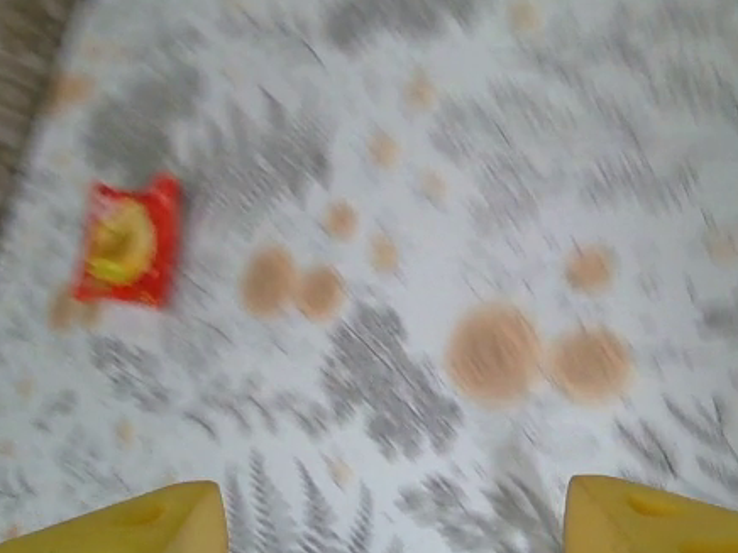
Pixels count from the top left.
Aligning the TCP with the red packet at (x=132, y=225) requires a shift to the left.
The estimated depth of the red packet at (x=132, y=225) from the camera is 17.2 in.
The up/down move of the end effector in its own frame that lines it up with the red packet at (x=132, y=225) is 3.6 in down.
